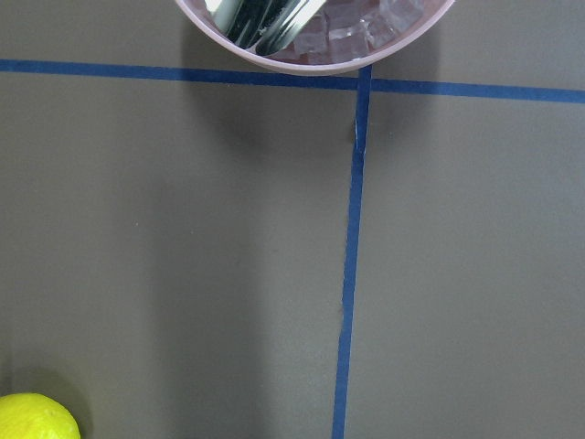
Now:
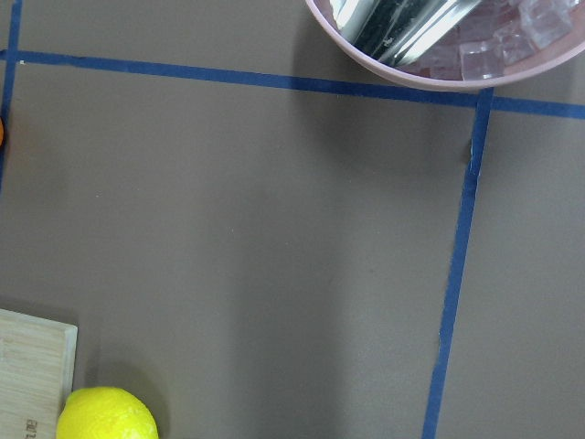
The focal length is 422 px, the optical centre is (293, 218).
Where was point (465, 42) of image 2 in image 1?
[335, 29]
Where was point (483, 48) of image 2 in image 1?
[350, 33]
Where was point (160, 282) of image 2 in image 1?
[68, 282]
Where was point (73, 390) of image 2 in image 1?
out of view
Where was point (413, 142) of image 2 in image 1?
[303, 125]
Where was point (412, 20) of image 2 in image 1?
[282, 9]
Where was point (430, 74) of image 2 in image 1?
[308, 60]
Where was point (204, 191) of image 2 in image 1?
[104, 187]
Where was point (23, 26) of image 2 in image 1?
out of view
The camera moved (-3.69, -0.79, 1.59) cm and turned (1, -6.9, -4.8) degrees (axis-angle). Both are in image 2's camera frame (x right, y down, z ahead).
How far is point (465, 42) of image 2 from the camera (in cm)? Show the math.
Match in image 1: (335, 29)
Lens distortion: small
Corrected for the turn = (335, 29) rotated by (-1, 6.9, 4.8) degrees = (402, 40)
Parallax in x = 402 - 465 = -63 px
Pixels from centre = 402 - 293 = 109 px
Depth = (focal length * move right - pixels from centre * move ahead) / parallax = (422 * (-3.69) - 109 * 1.59) / (-63) = (-1557.18 - 173.31) / (-63) = -1730.49 / (-63) = 27.5 cm
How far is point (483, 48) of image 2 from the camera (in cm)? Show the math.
Match in image 1: (350, 33)
Lens distortion: small
Corrected for the turn = (350, 33) rotated by (-1, 6.9, 4.8) degrees = (418, 45)
Parallax in x = 418 - 483 = -65 px
Pixels from centre = 418 - 293 = 125 px
Depth = (focal length * move right - pixels from centre * move ahead) / parallax = (422 * (-3.69) - 125 * 1.59) / (-65) = (-1557.18 - 198.75) / (-65) = -1755.93 / (-65) = 27.0 cm
